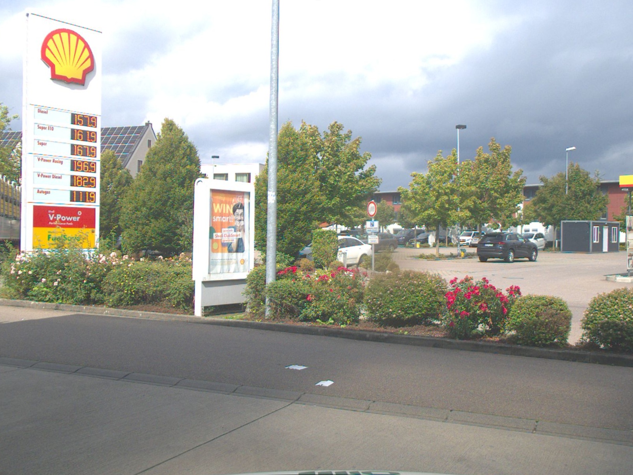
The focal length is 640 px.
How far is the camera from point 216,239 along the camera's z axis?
13.1m

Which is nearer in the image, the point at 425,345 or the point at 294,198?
the point at 425,345

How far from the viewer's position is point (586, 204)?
53.5m

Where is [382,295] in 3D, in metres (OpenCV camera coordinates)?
(1.08, 0.89, 10.37)

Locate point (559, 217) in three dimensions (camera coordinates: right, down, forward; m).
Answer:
(19.40, -1.54, 51.04)

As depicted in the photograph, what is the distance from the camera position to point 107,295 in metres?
14.5

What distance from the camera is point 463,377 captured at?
7.29 metres

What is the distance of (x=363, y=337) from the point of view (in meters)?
9.90

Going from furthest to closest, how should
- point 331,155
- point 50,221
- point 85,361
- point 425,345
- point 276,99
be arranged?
point 331,155 → point 50,221 → point 276,99 → point 425,345 → point 85,361

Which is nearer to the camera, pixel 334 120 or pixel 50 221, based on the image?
pixel 50 221

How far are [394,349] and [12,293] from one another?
1029 cm

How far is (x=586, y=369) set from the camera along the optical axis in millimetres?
7758

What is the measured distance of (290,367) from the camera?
7.88 metres

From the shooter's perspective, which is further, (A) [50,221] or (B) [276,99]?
(A) [50,221]

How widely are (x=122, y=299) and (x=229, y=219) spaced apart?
2763 millimetres

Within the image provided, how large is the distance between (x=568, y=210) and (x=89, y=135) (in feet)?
142

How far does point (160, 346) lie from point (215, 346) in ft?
2.63

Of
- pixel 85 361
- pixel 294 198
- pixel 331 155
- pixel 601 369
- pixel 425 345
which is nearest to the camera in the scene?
pixel 601 369

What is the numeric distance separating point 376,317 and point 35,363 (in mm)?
5258

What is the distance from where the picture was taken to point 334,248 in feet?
82.9

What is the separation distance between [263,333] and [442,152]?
99.2ft

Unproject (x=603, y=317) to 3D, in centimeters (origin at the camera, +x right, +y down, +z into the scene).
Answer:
(378, 101, 843)

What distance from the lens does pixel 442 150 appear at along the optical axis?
3871cm
